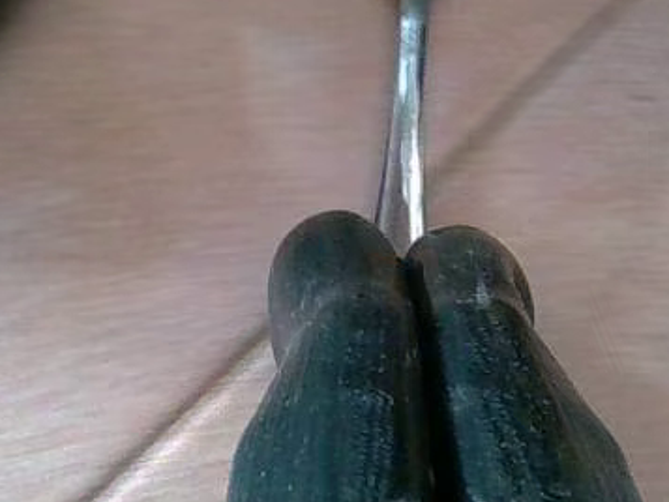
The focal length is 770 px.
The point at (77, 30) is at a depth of 153 millimeters.
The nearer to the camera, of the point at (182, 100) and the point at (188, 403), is the point at (188, 403).
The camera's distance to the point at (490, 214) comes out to 122 millimeters.
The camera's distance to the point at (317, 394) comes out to 63 millimeters.
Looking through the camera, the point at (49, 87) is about 145 millimeters away.
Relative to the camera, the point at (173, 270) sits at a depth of 120 millimeters.
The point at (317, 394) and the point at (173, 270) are 63 millimeters apart.
